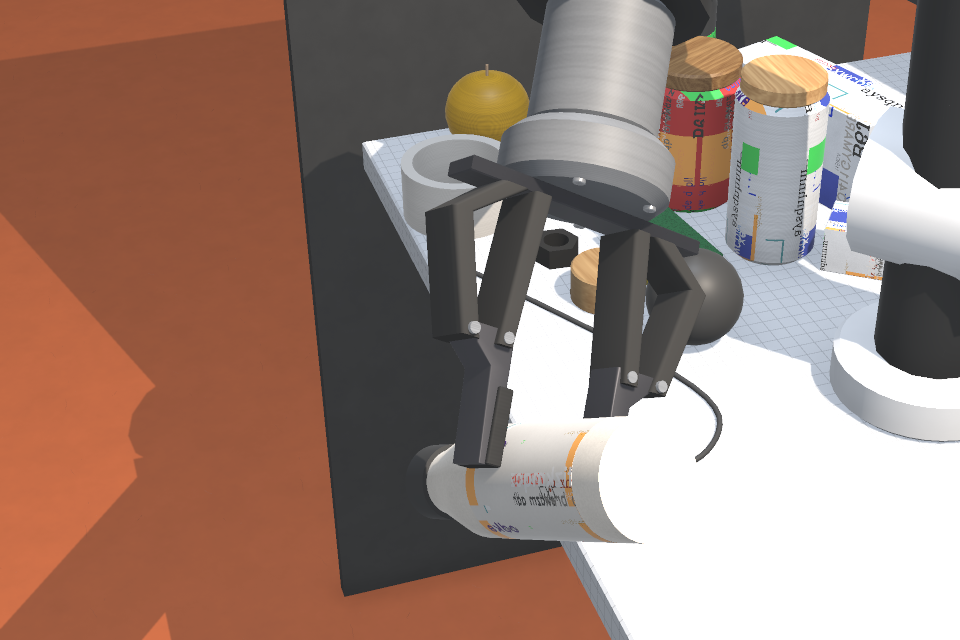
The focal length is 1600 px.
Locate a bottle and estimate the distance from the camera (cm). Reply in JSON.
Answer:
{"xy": [567, 482], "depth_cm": 53.8}

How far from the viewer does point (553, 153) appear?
58.7 cm

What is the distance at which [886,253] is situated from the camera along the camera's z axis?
104.5cm

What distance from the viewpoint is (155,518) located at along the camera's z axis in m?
2.279

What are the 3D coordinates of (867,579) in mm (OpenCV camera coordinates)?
(235, 158, 971)

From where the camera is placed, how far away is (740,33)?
1.849m

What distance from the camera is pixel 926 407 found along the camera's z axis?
3.476 feet

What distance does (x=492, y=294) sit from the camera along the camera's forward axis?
0.590m

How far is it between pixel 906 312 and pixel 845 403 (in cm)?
8.2

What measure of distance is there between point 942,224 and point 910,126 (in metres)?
0.065

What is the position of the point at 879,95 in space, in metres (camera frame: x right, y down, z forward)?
(0.327, -0.184, 1.306)

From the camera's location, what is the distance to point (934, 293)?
104.3 cm

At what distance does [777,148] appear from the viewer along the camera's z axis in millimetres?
1201

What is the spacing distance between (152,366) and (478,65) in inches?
40.85

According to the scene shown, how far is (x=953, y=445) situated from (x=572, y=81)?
1.898 ft

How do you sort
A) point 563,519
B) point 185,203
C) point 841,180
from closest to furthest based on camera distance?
1. point 563,519
2. point 841,180
3. point 185,203

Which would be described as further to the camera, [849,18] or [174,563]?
[174,563]

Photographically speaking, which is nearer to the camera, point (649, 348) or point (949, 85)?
point (649, 348)
